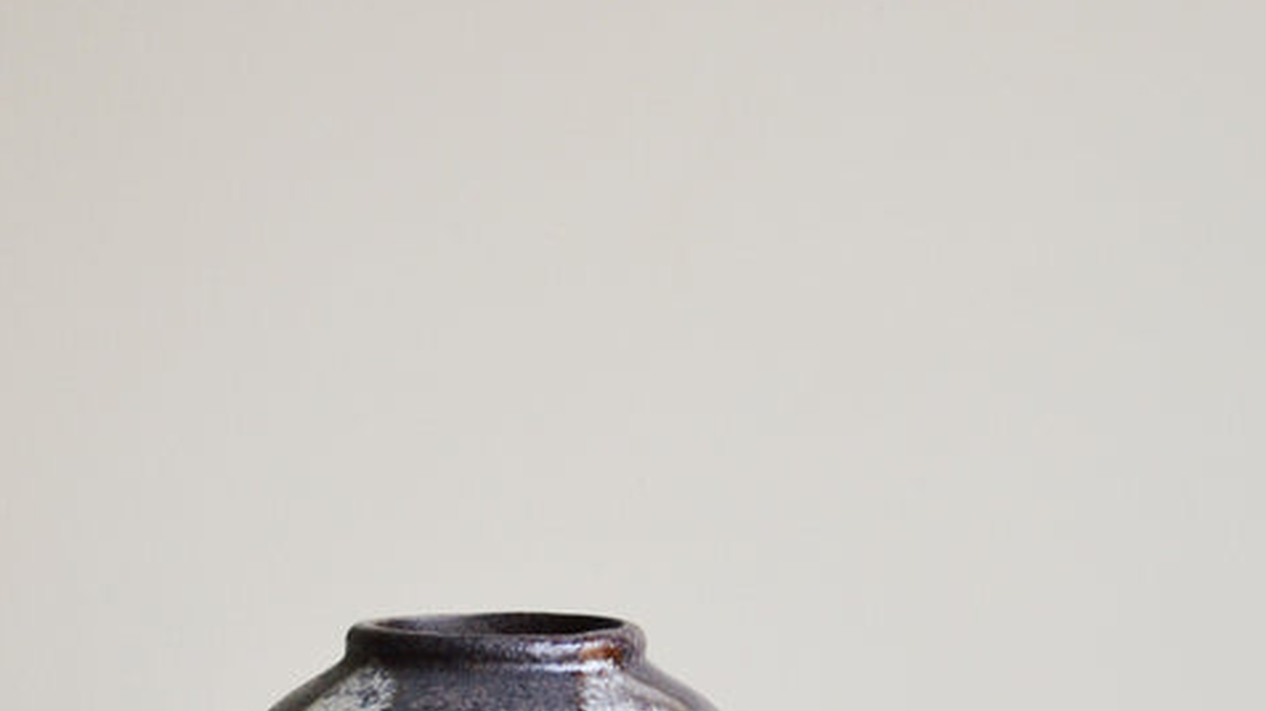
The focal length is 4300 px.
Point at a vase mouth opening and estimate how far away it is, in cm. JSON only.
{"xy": [500, 638], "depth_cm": 94.8}
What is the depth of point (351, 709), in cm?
94.2
